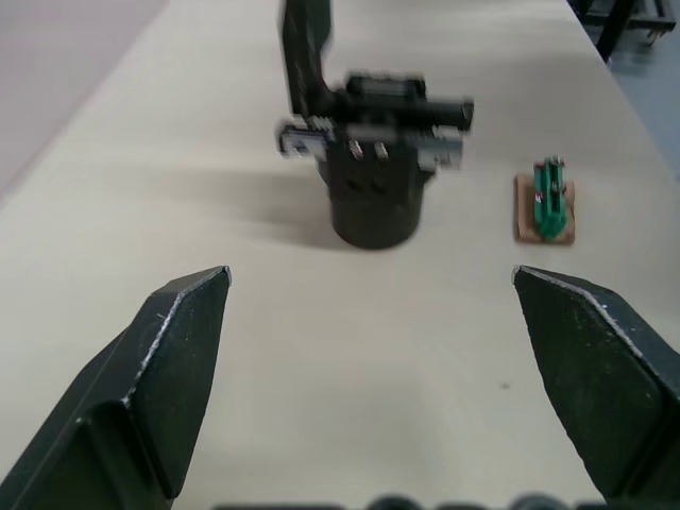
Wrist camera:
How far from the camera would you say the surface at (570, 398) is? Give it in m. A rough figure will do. Depth: 0.08 m.
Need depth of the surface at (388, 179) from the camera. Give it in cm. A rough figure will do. Looks like 17 cm.
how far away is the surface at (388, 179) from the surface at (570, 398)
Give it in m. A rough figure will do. Somewhere around 0.11 m.
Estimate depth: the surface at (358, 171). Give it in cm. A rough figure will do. I'd say 17 cm.
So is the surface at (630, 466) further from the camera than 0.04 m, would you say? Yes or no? Yes
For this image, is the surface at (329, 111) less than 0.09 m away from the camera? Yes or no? No
